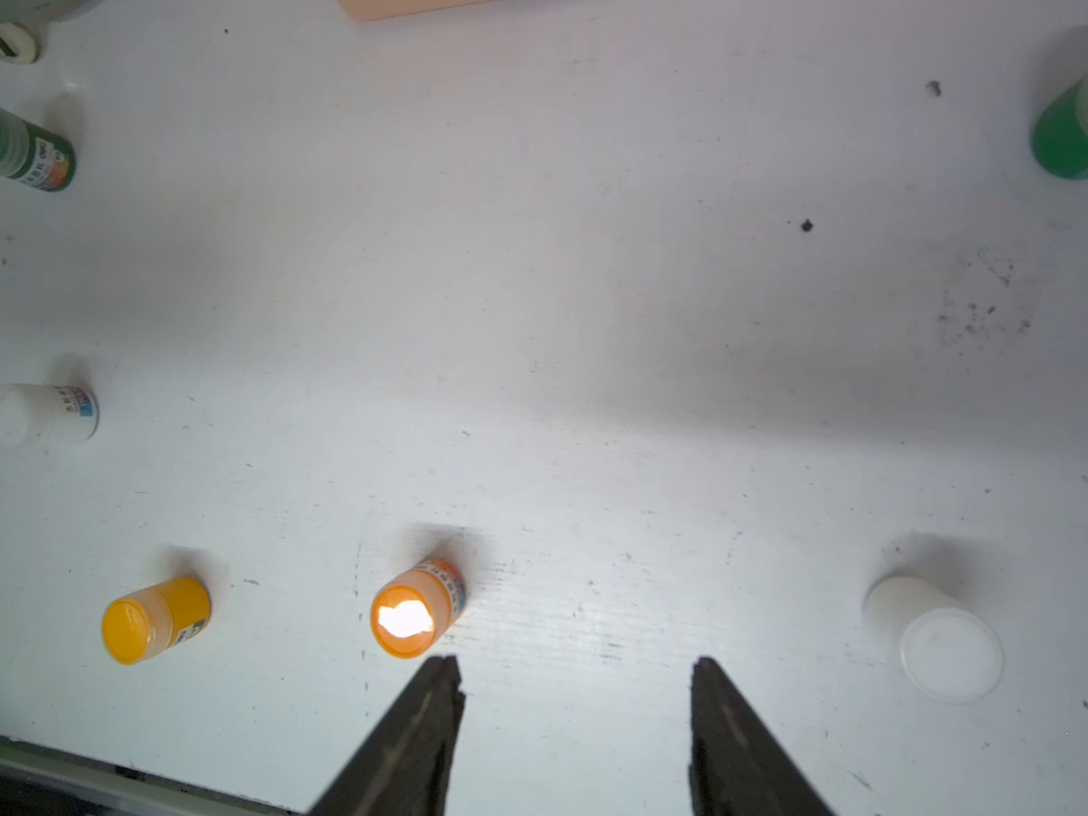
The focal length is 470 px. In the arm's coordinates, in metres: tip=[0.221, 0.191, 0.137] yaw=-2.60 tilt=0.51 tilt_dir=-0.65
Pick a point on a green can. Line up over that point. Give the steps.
Green can: at (10, 146)
Going straight down, the gripper lands at: (618, 531)
Error right in the image ≈ -0.341 m
Error up in the image ≈ 0.189 m
Image right, in the arm's axes = (cos(yaw), sin(yaw)) = (cos(-2.60), sin(-2.60)) = (-0.857, -0.516)
Image up, in the arm's axes = (-sin(yaw), cos(yaw)) = (0.516, -0.857)
Move = error right × image right + error up × image up = -0.341 × (-0.857, -0.516) + 0.189 × (0.516, -0.857) = (0.390, 0.014) m
New position = tip + move = (0.221, 0.191) + (0.390, 0.014) = (0.611, 0.205) m
Distance to move = √(0.390² + 0.014²) = 0.390 m
Lined up before moving (within 0.02 m)? 0.390 ≥ 0.02, so no
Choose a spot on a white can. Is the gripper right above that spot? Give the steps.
White can: at (33, 413)
Going straight down, the gripper lands at: (618, 531)
Error right in the image ≈ -0.320 m
Error up in the image ≈ 0.049 m
Image right, in the arm's axes = (cos(yaw), sin(yaw)) = (cos(-2.60), sin(-2.60)) = (-0.857, -0.516)
Image up, in the arm's axes = (-sin(yaw), cos(yaw)) = (0.516, -0.857)
Move = error right × image right + error up × image up = -0.320 × (-0.857, -0.516) + 0.049 × (0.516, -0.857) = (0.300, 0.123) m
New position = tip + move = (0.221, 0.191) + (0.300, 0.123) = (0.521, 0.314) m
Distance to move = √(0.300² + 0.123²) = 0.324 m
Lined up (within 0.02 m)? 0.324 ≥ 0.02, so no
